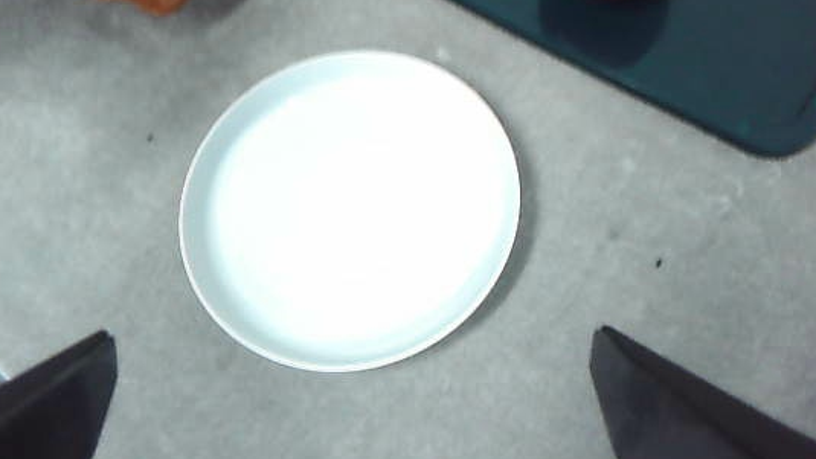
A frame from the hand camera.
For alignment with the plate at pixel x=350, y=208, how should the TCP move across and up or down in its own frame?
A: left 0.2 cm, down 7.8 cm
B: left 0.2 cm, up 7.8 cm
A
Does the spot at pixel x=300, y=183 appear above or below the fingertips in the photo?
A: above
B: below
A
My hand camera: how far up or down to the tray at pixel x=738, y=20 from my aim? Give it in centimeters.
up 1.8 cm
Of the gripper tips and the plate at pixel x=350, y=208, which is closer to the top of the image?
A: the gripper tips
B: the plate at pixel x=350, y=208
B
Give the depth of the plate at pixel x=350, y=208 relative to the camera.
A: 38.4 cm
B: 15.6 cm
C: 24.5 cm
A
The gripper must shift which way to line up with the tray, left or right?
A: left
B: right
B
